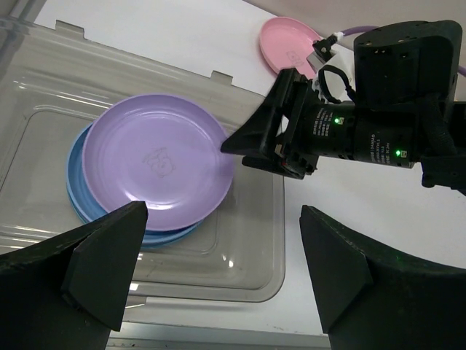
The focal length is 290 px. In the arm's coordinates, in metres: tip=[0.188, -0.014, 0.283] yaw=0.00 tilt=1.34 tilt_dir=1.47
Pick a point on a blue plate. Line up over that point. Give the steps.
Blue plate: pixel (88, 209)
Where the gripper would land: (150, 270)
Error right in the picture ~ -0.087 m
Error up in the picture ~ 0.061 m
Picture right, in the arm's axes = (cos(yaw), sin(yaw)) = (cos(0.00), sin(0.00)) = (1.000, 0.000)
Picture up, in the arm's axes = (-sin(yaw), cos(yaw)) = (0.000, 1.000)
Move = error right * picture right + error up * picture up = -0.087 * (1.000, 0.000) + 0.061 * (0.000, 1.000) = (-0.087, 0.061) m
New position = tip + move = (0.188, -0.014) + (-0.087, 0.061) = (0.101, 0.047) m
Distance to move = sqrt((-0.087)**2 + 0.061**2) = 0.106 m
Already lined up (within 0.02 m)? 0.106 >= 0.02, so no
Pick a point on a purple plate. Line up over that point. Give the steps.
Purple plate: pixel (151, 151)
Where the gripper would land: (150, 270)
Error right in the picture ~ -0.025 m
Error up in the picture ~ 0.154 m
Picture right, in the arm's axes = (cos(yaw), sin(yaw)) = (cos(0.00), sin(0.00)) = (1.000, 0.000)
Picture up, in the arm's axes = (-sin(yaw), cos(yaw)) = (0.000, 1.000)
Move = error right * picture right + error up * picture up = -0.025 * (1.000, 0.000) + 0.154 * (0.000, 1.000) = (-0.025, 0.154) m
New position = tip + move = (0.188, -0.014) + (-0.025, 0.154) = (0.163, 0.140) m
Distance to move = sqrt((-0.025)**2 + 0.154**2) = 0.156 m
Already lined up (within 0.02 m)? 0.156 >= 0.02, so no
